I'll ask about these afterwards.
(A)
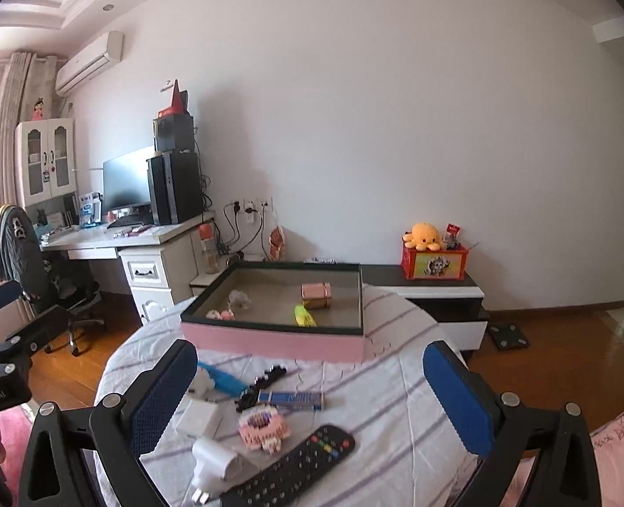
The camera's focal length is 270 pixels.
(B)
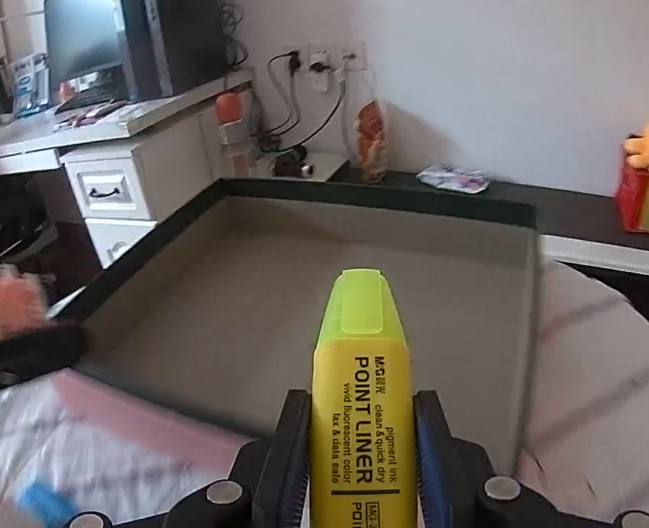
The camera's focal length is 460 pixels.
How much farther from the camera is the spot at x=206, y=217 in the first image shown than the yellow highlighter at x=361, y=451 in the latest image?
1.381 meters
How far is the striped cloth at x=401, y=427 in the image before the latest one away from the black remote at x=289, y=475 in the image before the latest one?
0.133 meters
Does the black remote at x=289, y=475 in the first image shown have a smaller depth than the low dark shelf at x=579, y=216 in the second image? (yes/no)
yes
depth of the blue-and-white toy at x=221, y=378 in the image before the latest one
0.310 meters
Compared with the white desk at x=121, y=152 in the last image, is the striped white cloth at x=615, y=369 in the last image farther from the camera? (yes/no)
no
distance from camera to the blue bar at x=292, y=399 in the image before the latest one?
0.283 meters
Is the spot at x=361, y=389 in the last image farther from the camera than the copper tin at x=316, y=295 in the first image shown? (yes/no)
no
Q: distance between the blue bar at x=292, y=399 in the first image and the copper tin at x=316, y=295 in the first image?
0.216 meters
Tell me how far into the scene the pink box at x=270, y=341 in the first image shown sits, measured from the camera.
0.364 meters
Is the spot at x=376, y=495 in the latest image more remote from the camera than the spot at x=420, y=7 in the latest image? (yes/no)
no
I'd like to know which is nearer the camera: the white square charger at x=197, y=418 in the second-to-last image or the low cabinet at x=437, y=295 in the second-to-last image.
the white square charger
